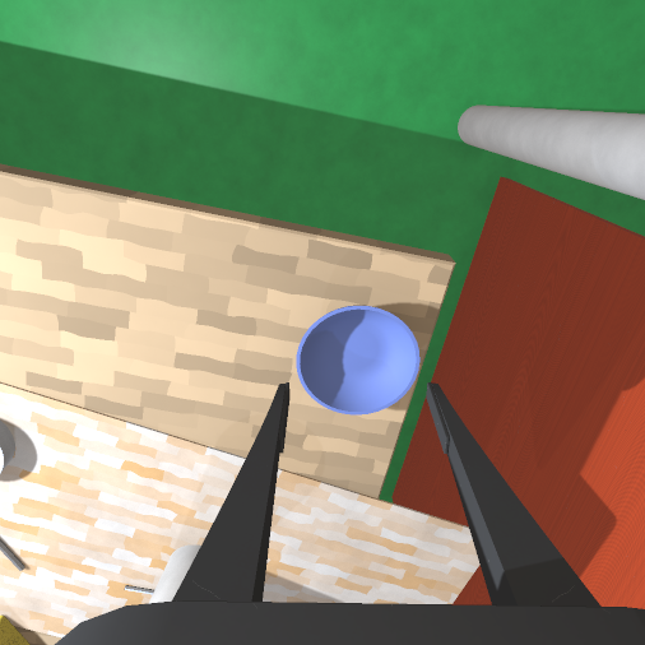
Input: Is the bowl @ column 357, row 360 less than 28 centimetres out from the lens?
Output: no
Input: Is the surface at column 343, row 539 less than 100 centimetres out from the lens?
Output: yes
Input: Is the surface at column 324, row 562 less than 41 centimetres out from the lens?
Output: no
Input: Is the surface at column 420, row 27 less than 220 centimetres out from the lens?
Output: yes
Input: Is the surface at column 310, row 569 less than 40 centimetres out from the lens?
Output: no
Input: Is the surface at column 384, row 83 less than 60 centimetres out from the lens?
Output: no
